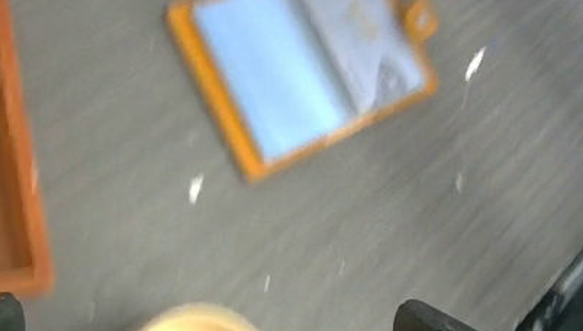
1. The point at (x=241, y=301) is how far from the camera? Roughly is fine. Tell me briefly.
The camera is 0.32m from the point at (x=241, y=301).
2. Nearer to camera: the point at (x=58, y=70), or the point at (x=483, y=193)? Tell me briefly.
Going with the point at (x=58, y=70).
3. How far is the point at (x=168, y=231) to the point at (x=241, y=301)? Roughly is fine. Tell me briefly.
Straight line: 0.05m.
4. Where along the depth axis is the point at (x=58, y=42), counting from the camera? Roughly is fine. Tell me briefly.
0.30m or so.
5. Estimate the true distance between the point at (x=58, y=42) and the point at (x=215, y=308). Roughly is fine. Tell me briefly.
Approximately 0.15m.
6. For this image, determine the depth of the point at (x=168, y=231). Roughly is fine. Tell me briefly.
About 0.31m from the camera.
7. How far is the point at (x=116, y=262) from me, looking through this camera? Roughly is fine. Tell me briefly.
It's 0.29m away.
